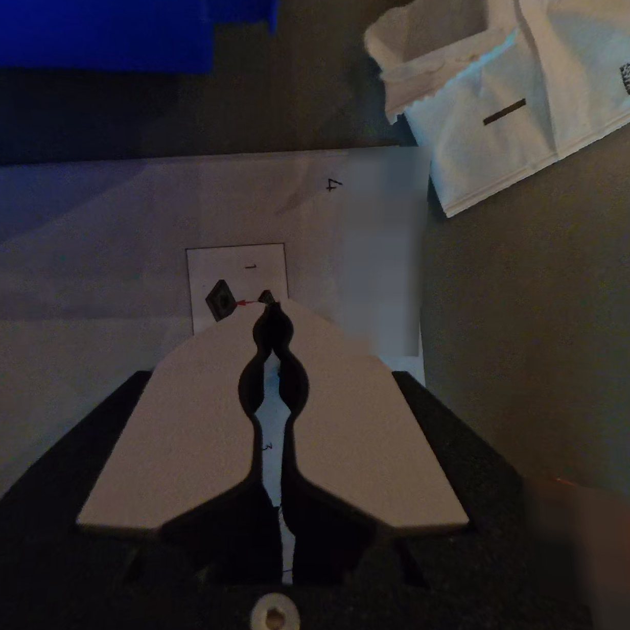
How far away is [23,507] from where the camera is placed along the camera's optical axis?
0.060 metres

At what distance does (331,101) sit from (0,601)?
16.6cm

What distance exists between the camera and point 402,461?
2.91 inches

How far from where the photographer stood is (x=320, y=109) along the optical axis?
0.157m

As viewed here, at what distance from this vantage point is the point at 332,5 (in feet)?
0.528

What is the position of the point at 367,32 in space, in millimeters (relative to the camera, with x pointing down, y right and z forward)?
(-100, 17, 155)

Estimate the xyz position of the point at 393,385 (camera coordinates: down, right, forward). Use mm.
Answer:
(16, 17, 92)

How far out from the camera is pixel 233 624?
4.6 centimetres

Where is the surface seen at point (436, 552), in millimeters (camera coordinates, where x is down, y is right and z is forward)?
(35, 17, 60)

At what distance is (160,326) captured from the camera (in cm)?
13.9

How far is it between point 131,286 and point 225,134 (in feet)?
0.210

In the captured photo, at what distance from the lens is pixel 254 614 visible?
4.8 cm

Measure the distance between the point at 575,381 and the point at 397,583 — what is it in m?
0.142

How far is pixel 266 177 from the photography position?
0.151 metres

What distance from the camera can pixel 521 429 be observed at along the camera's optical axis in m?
0.161
